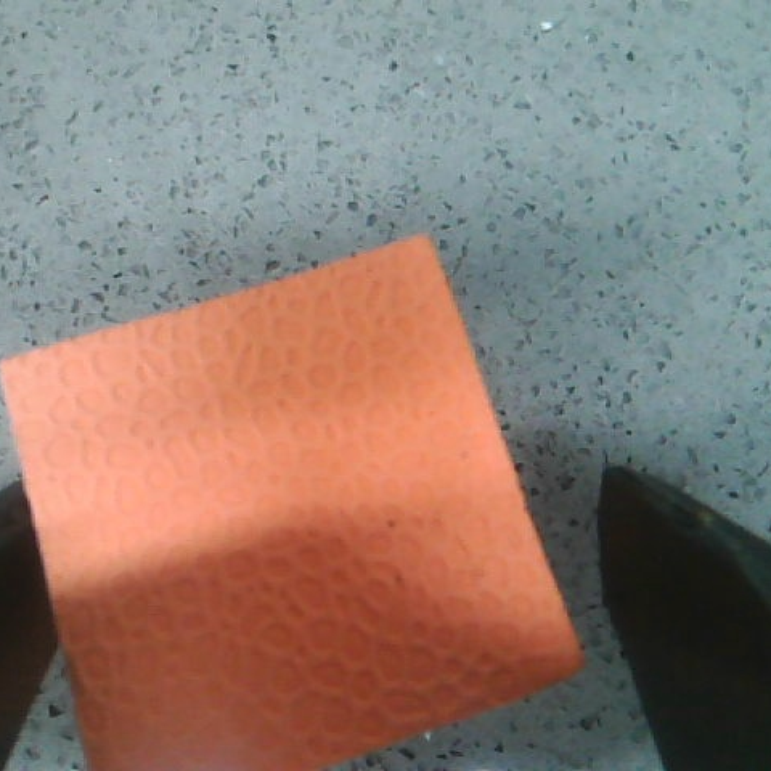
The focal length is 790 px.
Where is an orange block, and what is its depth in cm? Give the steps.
Pixel: (297, 571)
Edges: (51, 596), (510, 459)
Span in pixels = sqrt((510 - 51)^2 + (596 - 459)^2) = 479 px
Actual span: about 5.7 cm
Depth = focal length * actual span / span in pixels = 790 * 5.7 / 479 = 9.4 cm
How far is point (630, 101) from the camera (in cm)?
18.1
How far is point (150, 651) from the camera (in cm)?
9.2
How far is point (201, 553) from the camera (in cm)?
9.5
